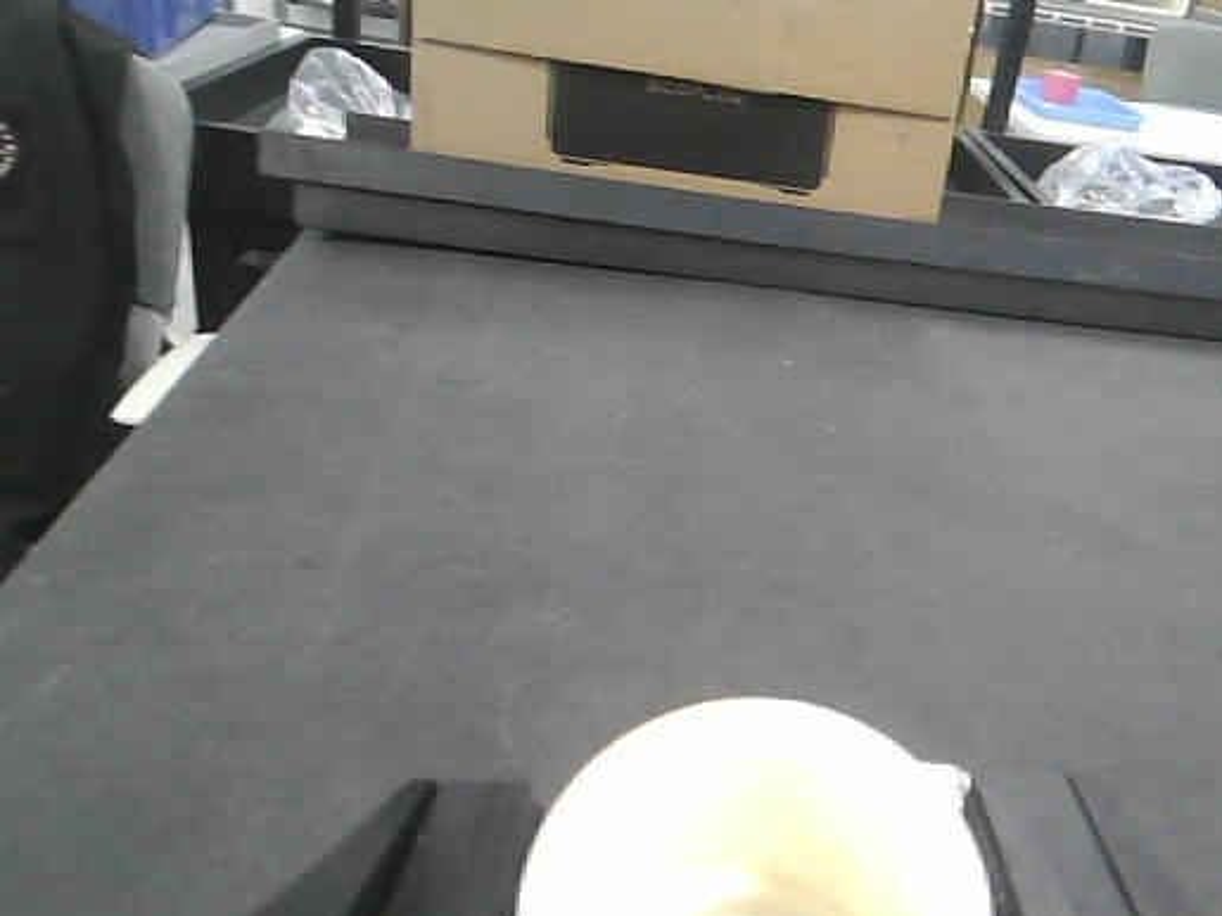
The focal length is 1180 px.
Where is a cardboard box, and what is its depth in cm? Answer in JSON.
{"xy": [819, 105], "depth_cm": 106.2}
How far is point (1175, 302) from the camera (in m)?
1.109
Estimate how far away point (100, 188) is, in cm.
110.0
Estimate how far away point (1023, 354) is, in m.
1.033
